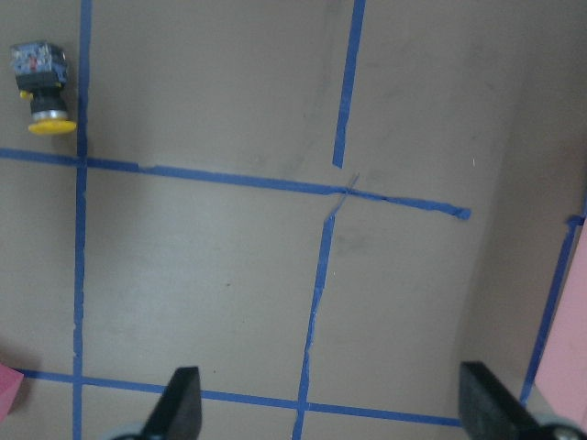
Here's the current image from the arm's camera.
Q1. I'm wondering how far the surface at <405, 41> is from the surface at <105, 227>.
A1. 33.5 cm.

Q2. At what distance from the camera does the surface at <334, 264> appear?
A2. 42.5 cm.

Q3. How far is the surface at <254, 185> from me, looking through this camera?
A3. 41.0 cm.

